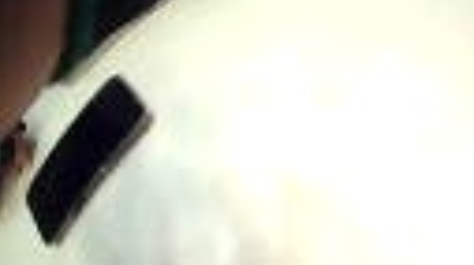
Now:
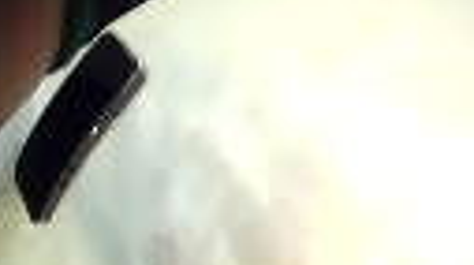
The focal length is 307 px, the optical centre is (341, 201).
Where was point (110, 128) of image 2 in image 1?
[118, 165]
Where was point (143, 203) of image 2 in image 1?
[149, 228]
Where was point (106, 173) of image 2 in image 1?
[113, 200]
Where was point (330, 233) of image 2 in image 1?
[317, 253]
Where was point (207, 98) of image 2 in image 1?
[206, 135]
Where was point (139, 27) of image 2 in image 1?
[145, 73]
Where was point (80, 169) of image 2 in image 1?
[91, 199]
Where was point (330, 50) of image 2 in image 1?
[315, 91]
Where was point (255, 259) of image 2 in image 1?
out of view
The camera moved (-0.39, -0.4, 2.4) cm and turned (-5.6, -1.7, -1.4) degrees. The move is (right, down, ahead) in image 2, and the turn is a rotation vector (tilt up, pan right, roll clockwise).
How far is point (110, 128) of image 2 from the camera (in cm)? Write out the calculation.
Match in image 1: (118, 165)
Lens distortion: too large to triangulate
Depth by eye ≈ 17.8 cm
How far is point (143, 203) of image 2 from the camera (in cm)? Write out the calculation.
Match in image 1: (149, 228)
Lens distortion: too large to triangulate
Depth by eye ≈ 17.1 cm
